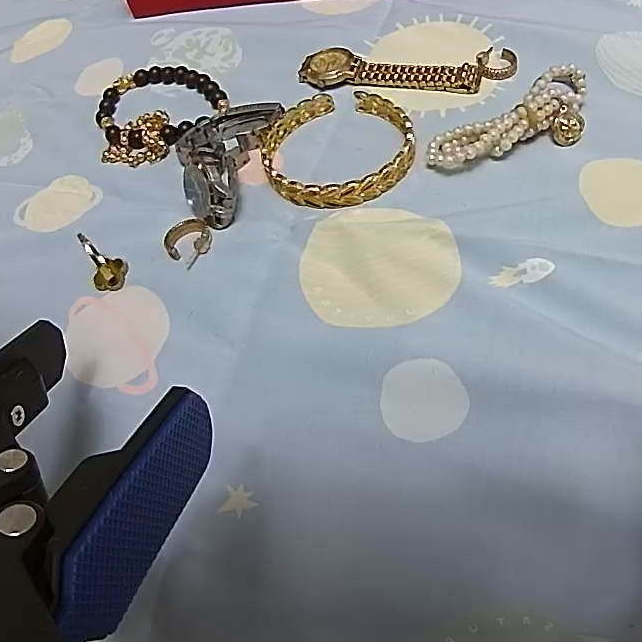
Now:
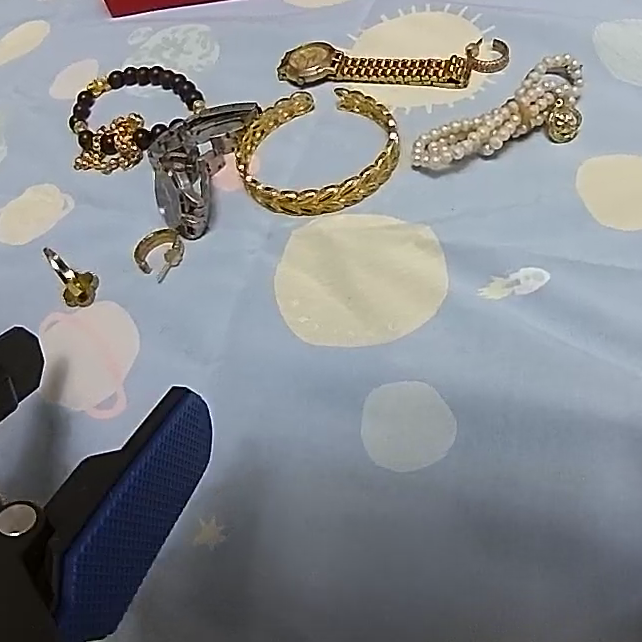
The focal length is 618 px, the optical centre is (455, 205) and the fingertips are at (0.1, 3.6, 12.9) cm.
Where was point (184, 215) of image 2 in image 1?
[214, 206]
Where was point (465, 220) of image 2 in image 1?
[476, 215]
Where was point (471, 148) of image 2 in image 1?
[482, 149]
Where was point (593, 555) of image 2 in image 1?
[593, 522]
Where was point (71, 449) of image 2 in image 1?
[101, 429]
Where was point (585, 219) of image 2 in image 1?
[587, 216]
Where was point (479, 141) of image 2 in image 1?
[490, 143]
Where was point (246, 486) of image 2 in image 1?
[268, 459]
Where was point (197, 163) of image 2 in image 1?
[224, 158]
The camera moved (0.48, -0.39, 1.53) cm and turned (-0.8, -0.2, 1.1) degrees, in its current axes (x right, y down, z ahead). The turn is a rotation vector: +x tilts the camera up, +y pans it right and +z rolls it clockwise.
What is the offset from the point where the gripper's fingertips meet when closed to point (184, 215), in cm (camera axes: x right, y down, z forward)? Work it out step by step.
Match in image 1: (214, 206)
Lens distortion: too large to triangulate
Estimated depth ≈ 19.2 cm
Right of the camera ≈ -9.0 cm
Down from the camera ≈ 0.3 cm
Offset = (right, down, depth) − fingertips = (-9.0, 0.3, 19.2) − (0.1, 3.6, 12.9) = (-9.1, -3.3, 6.3) cm
Between the fingers? no
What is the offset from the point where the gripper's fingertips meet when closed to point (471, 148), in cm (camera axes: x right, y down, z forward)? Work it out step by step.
Match in image 1: (482, 149)
Lens distortion: small
Corrected for the turn = (482, 149) rotated by (0.8, 0.2, -1.1) degrees = (483, 140)
Parallax in x = 483 − 471 = 12 px
Pixels from centre = 483 − 455 = 28 px
Depth = (focal length × move right − pixels from centre × move ahead) ÷ parallax = (618 × 0.48 − 28 × 1.53) ÷ 12 = (296.64 − 42.84) ÷ 12 = 253.8 ÷ 12 = 21.2 cm
Right of the camera = (x − centre x) × depth ÷ focal length = (471 − 455) × 21.2 ÷ 618 = 0.5 cm
Down from the camera = (y − centre y) × depth ÷ focal length = (148 − 205) × 21.2 ÷ 618 = -2.0 cm
Offset = (right, down, depth) − fingertips = (0.5, -2.0, 21.2) − (0.1, 3.6, 12.9) = (0.4, -5.6, 8.3) cm
Between the fingers? no
